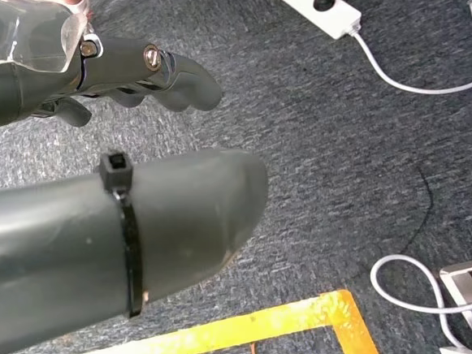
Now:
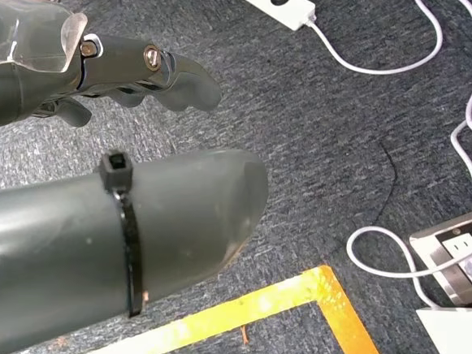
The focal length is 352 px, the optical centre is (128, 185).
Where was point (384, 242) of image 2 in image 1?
[412, 272]
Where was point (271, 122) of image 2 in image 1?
[302, 134]
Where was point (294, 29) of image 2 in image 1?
[335, 38]
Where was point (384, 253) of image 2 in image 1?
[410, 284]
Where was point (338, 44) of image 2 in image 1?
[382, 57]
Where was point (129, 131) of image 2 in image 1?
[152, 130]
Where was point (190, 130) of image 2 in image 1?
[215, 135]
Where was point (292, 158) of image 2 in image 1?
[320, 174]
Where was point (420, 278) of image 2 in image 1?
[447, 315]
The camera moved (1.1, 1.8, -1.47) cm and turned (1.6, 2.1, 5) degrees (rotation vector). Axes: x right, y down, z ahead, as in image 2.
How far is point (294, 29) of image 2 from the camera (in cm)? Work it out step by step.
In image 1: (335, 38)
Lens distortion: small
With the camera's turn undone = (335, 38) rotated by (-1.6, -2.1, -5) degrees = (303, 36)
Parallax in x = 303 - 294 = 9 px, too small to triangulate
Depth by eye ~ 67.5 cm
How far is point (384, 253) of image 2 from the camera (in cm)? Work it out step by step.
In image 1: (410, 284)
Lens distortion: small
With the camera's turn undone = (410, 284) rotated by (-1.6, -2.1, -5) degrees = (399, 268)
Parallax in x = 399 - 384 = 15 px
Pixels from centre = 399 - 128 = 271 px
Depth = (focal length * move right - pixels from centre * move ahead) / parallax = (352 * 1.1 - 271 * (-1.47)) / 15 = (387.2 - (-398.37)) / 15 = 785.57 / 15 = 52.4 cm
